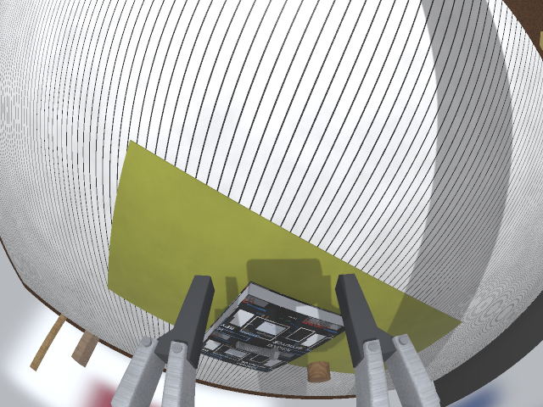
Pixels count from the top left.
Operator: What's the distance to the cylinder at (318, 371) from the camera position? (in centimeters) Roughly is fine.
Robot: 29 centimeters
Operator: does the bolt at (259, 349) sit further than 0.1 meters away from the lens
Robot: yes
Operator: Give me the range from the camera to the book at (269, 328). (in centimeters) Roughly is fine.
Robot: 22 centimeters
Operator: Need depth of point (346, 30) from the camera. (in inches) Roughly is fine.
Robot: 4 inches
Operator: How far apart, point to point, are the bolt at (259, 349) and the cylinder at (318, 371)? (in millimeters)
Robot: 146 millimeters
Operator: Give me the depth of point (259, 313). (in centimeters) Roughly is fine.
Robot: 21 centimeters
